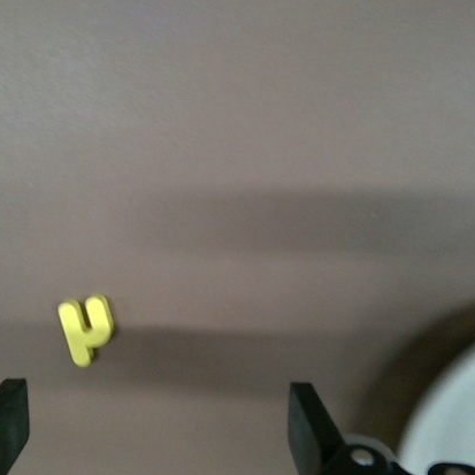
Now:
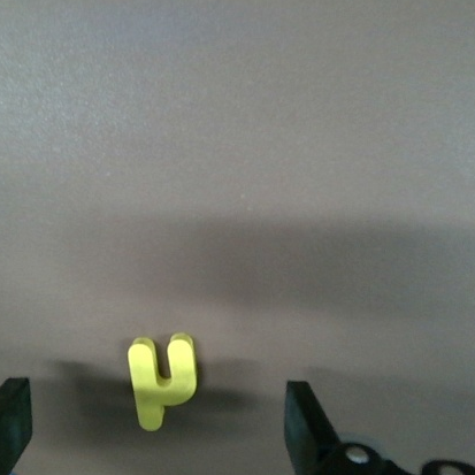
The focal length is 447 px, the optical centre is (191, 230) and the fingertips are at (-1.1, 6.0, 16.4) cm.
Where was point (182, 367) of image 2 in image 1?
[99, 319]
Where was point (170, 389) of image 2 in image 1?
[92, 334]
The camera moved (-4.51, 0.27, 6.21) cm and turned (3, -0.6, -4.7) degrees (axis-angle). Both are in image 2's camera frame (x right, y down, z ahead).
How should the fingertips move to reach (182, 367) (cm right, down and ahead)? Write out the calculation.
Match in image 1: (99, 319)
Lens distortion: small
Corrected for the turn = (99, 319) rotated by (-3, 0.6, 4.7) degrees = (95, 336)
Shift in x = 95 − 182 = -87 px
Pixels from centre = 95 − 191 = -96 px
Depth = (focal length × move right − pixels from centre × move ahead) / shift = (447 × (-4.51) − (-96) × 6.21) / (-87) = (-2015.97 − (-596.16)) / (-87) = -1419.81 / (-87) = 16.3 cm
Right of the camera = (x − centre x) × depth / focal length = (182 − 191) × 16.3 / 447 = -0.3 cm
Down from the camera = (y − centre y) × depth / focal length = (367 − 230) × 16.3 / 447 = 5.0 cm
From the fingertips = (right, down, depth) − fingertips = (-0.3, 5.0, 16.3) − (-1.1, 6.0, 16.4) = (0.8, -1.0, -0.1) cm
Between the fingers? yes
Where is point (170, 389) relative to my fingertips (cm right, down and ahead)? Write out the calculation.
Match in image 1: (92, 334)
Lens distortion: small
Corrected for the turn = (92, 334) rotated by (-3, 0.6, 4.7) degrees = (86, 350)
Shift in x = 86 − 170 = -84 px
Pixels from centre = 86 − 191 = -105 px
Depth = (focal length × move right − pixels from centre × move ahead) / shift = (447 × (-4.51) − (-105) × 6.21) / (-84) = (-2015.97 − (-652.05)) / (-84) = -1363.92 / (-84) = 16.2 cm
Right of the camera = (x − centre x) × depth / focal length = (170 − 191) × 16.2 / 447 = -0.8 cm
Down from the camera = (y − centre y) × depth / focal length = (389 − 230) × 16.2 / 447 = 5.8 cm
From the fingertips = (right, down, depth) − fingertips = (-0.8, 5.8, 16.2) − (-1.1, 6.0, 16.4) = (0.3, -0.2, -0.2) cm
Between the fingers? yes
